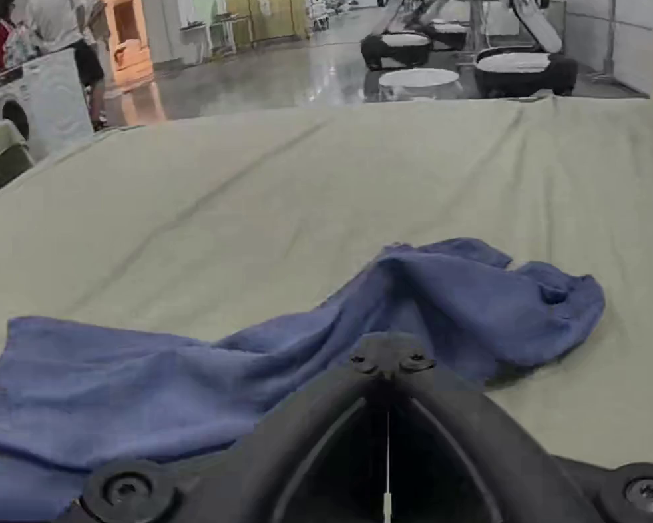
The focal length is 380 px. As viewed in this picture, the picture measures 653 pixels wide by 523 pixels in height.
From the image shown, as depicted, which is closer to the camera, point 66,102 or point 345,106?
point 345,106

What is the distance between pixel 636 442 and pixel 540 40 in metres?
2.56

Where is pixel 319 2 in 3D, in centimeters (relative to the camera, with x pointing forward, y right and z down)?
(619.4, -31.5, -498.0)

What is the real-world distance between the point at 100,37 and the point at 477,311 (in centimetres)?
426.8

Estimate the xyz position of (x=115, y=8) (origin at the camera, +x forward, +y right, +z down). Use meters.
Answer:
(5.936, -4.693, -4.817)

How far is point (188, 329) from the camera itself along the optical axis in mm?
380

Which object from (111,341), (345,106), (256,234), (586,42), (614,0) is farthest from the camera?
(586,42)

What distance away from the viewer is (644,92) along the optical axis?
6.197 feet

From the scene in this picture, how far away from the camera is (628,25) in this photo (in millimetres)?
1827

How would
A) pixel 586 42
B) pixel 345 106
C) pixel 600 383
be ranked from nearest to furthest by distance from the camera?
pixel 600 383
pixel 345 106
pixel 586 42

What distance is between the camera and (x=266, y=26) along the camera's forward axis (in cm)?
652.9

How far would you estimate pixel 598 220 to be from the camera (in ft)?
1.32

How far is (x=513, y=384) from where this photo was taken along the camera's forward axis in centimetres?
27.2

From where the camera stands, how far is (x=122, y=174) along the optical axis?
0.79 meters

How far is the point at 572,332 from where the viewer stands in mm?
271

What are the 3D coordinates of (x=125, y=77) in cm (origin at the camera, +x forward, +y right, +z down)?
(622.4, -411.1, -330.2)

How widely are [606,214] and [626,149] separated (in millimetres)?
267

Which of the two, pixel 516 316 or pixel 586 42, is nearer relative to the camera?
pixel 516 316

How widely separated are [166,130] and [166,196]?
521 millimetres

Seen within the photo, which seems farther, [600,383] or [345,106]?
[345,106]

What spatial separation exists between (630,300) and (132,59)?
334.98 inches

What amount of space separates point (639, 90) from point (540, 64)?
102.6 centimetres

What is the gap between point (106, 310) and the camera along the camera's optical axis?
1.365ft
